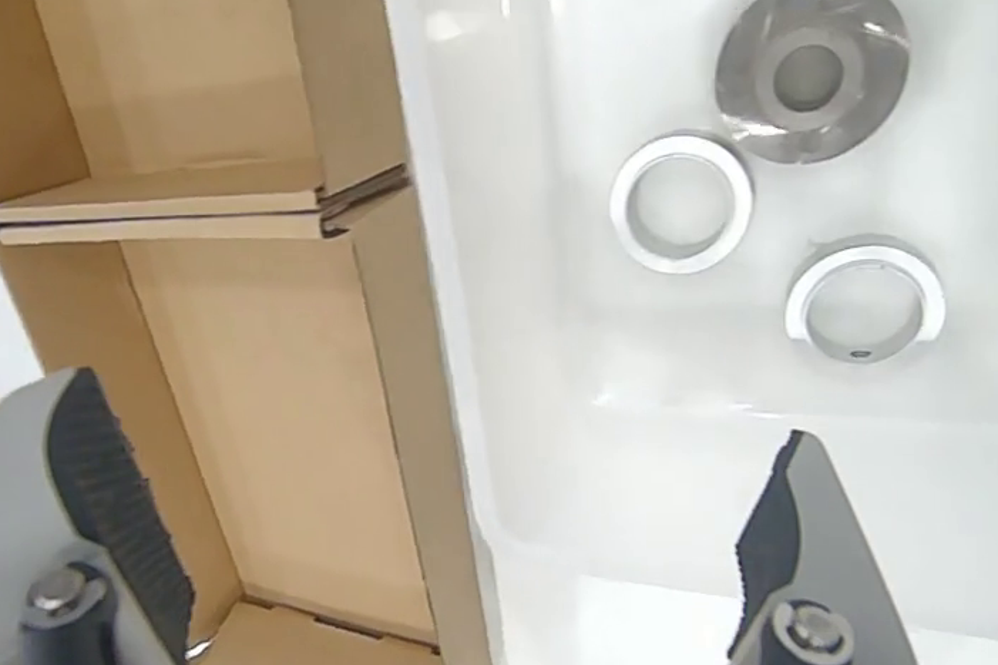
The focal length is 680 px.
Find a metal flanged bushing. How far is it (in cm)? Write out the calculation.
Location: (815, 60)
Endpoints: (718, 68), (907, 68)
Apparent size = 907 - 718 = 189 px
True size ≈ 5.4 cm
Depth = focal length × true size / apparent size = 680 × 5.4 / 189 = 19.4 cm
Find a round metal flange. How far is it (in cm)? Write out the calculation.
Location: (651, 248)
Endpoints: (610, 203), (752, 203)
Apparent size = 752 - 610 = 142 px
True size ≈ 4.8 cm
Depth = focal length × true size / apparent size = 680 × 4.8 / 142 = 23.0 cm
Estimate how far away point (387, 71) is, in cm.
26.6
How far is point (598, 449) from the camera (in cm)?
31.9
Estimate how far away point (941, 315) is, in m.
0.22
